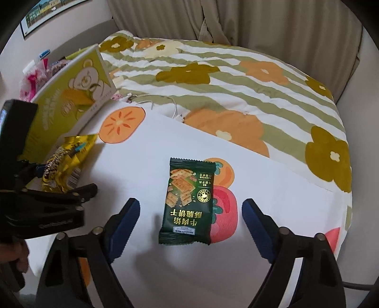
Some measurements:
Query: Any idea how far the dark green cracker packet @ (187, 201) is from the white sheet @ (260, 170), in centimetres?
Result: 9.0 cm
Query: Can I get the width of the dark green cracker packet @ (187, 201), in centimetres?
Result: 4.6 cm
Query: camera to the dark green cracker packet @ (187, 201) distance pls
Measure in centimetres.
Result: 13.5 cm
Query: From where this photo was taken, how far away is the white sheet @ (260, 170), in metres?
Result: 0.153 m
